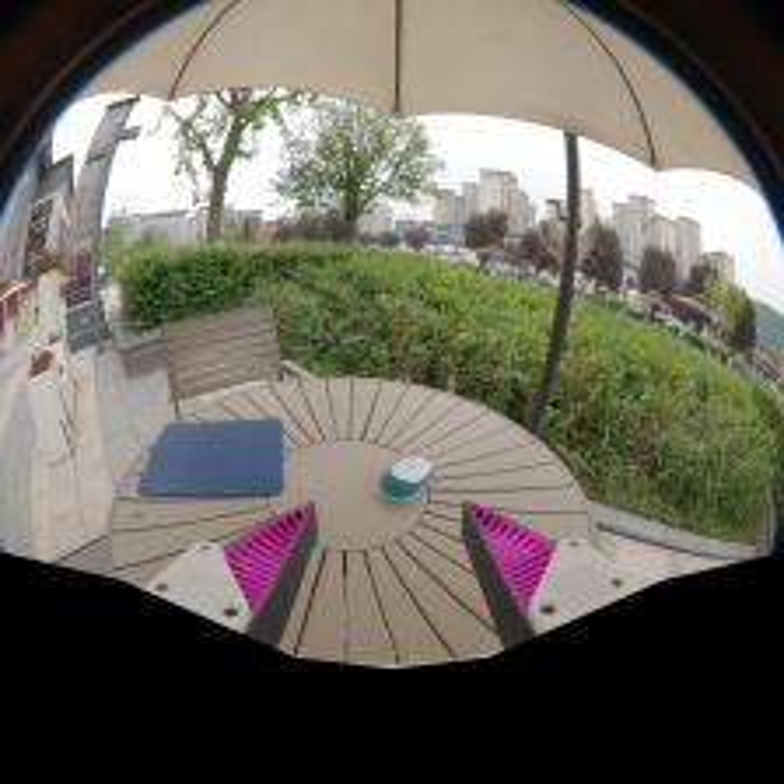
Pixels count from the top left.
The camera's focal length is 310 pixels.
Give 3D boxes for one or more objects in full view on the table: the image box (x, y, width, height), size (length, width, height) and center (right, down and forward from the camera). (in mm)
teal and white computer mouse: [382, 455, 52, 45], [80, 49, 30], [25, 129, 438] mm

